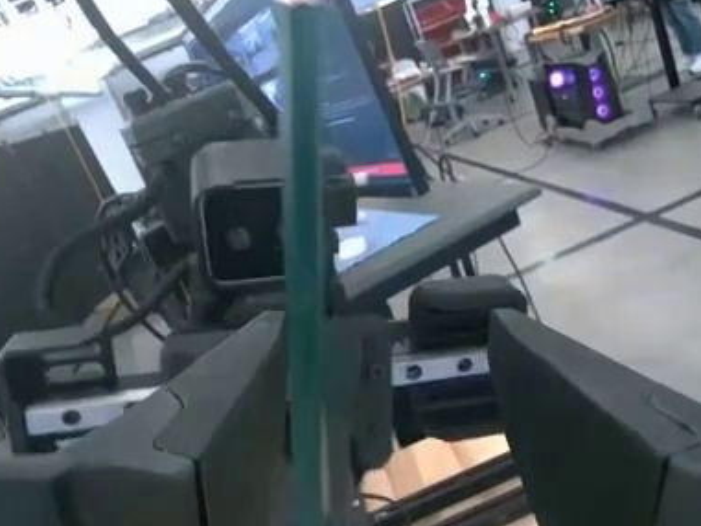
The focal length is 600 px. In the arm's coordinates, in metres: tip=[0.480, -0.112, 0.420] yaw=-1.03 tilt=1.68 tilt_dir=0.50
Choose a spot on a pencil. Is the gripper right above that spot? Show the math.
Pencil: pixel (302, 225)
Going straight down, the gripper lands at: (388, 328)
Error right in the picture ≈ -0.009 m
Error up in the picture ≈ 0.002 m
Picture right, in the arm's axes = (cos(yaw), sin(yaw)) = (cos(-1.03), sin(-1.03)) = (0.515, -0.857)
Picture up, in the arm's axes = (-sin(yaw), cos(yaw)) = (0.857, 0.515)
Move = error right × picture right + error up × picture up = -0.009 × (0.515, -0.857) + 0.002 × (0.857, 0.515) = (-0.003, 0.009) m
Target = tip + move = (0.480, -0.112) + (-0.003, 0.009) = (0.477, -0.103) m
Length of the move = √((-0.003)² + 0.009²) = 0.009 m
Lined up (within 0.02 m)? 0.009 < 0.02, so yes
